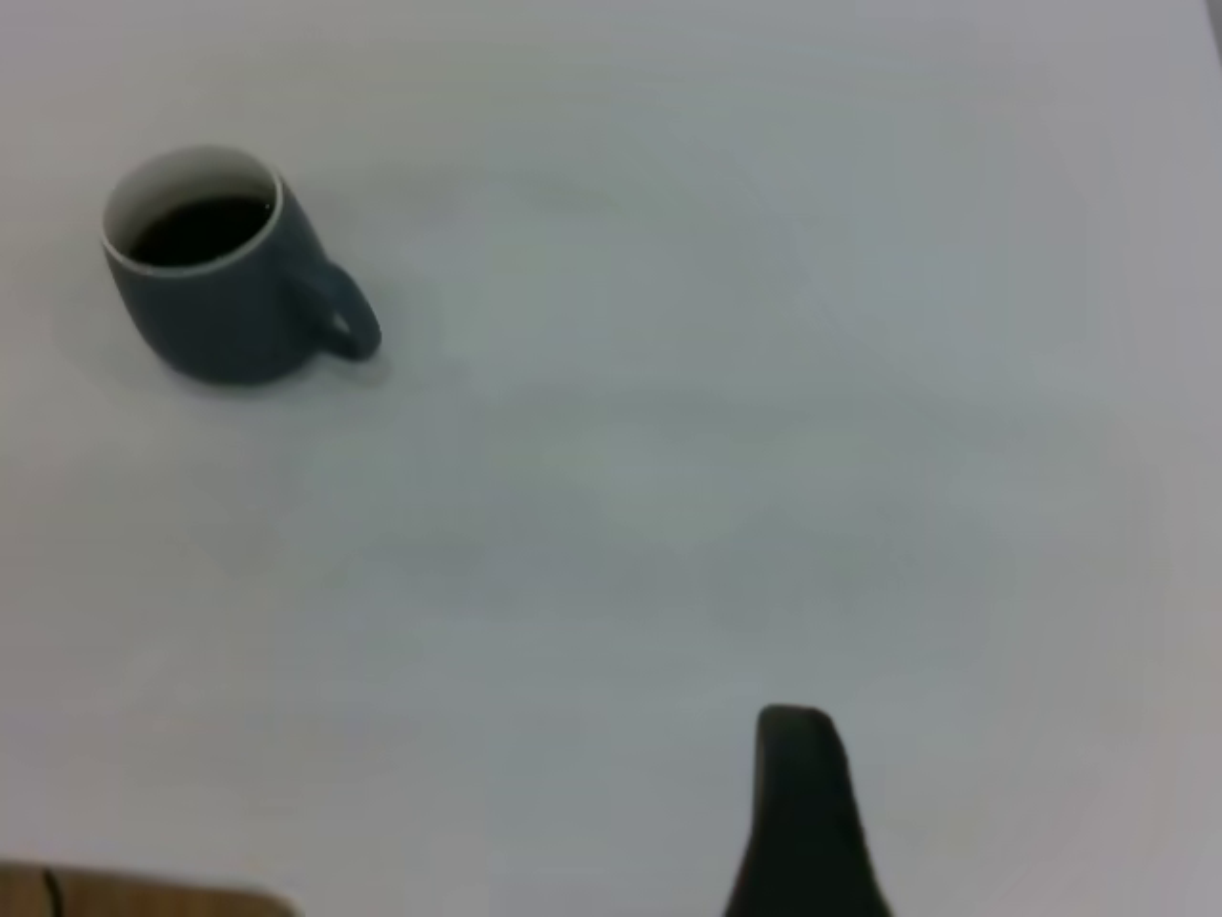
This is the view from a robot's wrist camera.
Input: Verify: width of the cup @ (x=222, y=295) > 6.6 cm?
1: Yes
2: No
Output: 1
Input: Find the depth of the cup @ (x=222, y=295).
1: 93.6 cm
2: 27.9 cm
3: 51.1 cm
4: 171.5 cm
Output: 3
